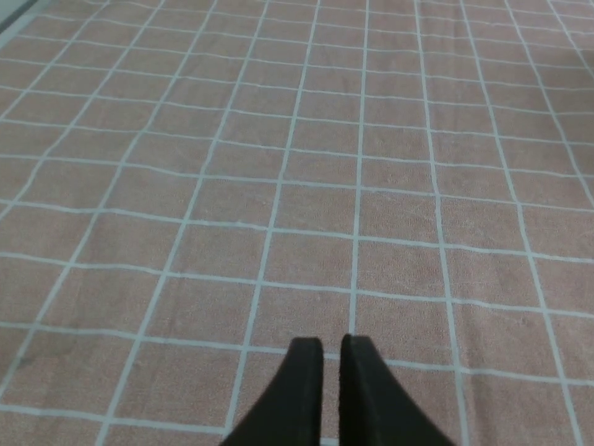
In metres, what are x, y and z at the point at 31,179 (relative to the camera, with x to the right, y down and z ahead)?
(-0.155, -0.025, 0.333)

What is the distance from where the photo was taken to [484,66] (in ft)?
1.482

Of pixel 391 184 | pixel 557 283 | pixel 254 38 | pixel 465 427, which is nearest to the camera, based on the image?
pixel 465 427

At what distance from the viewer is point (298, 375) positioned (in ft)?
0.312

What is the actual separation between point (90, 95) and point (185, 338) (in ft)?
0.726

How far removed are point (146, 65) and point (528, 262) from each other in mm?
307

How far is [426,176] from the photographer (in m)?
0.350

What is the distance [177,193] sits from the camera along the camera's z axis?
329 mm

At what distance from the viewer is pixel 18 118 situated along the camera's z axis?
376mm

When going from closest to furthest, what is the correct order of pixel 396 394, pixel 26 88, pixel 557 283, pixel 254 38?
1. pixel 396 394
2. pixel 557 283
3. pixel 26 88
4. pixel 254 38

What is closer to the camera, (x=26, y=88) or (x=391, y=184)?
(x=391, y=184)

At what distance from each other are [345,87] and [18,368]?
28.7 centimetres

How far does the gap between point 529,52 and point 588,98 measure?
76mm

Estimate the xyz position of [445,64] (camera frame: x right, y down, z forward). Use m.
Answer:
(0.120, -0.128, 0.452)

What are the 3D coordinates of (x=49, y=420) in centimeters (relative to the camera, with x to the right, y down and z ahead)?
(-10.0, 8.0, 22.8)

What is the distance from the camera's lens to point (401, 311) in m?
0.276

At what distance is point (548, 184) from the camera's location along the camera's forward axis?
34.8 cm

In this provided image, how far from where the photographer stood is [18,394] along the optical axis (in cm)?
23.6

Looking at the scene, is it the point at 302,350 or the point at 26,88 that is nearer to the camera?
the point at 302,350

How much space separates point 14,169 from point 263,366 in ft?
0.660

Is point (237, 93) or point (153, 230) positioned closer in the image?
point (153, 230)

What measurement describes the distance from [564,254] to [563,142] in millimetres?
107

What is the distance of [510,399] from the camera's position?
0.801 feet
